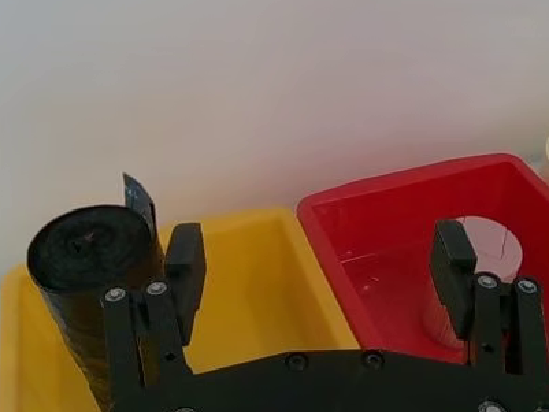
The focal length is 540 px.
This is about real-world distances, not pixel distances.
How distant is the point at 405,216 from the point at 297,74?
14.2 centimetres

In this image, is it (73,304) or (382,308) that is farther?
(382,308)

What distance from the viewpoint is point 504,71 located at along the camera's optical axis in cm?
44.1

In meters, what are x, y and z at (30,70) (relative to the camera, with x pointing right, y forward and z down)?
(-0.149, 0.338, -0.083)

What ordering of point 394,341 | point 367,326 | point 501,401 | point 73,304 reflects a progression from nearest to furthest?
point 501,401, point 73,304, point 367,326, point 394,341

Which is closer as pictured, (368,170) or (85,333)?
(85,333)

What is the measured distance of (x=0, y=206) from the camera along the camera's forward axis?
0.397 meters

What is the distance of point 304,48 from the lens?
375 millimetres

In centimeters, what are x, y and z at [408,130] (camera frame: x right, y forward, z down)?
(11.5, 45.3, -6.5)

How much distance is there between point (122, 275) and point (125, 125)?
0.624 feet

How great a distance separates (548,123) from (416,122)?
0.150 meters

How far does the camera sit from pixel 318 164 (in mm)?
449

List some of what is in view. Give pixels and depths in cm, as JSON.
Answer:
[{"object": "roll", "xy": [81, 268], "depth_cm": 21.5}]

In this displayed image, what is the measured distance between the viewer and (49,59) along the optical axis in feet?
1.102

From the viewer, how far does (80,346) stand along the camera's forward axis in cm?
23.2

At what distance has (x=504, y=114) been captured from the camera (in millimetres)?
474

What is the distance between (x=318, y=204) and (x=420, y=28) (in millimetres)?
152

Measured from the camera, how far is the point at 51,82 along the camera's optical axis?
0.346 m
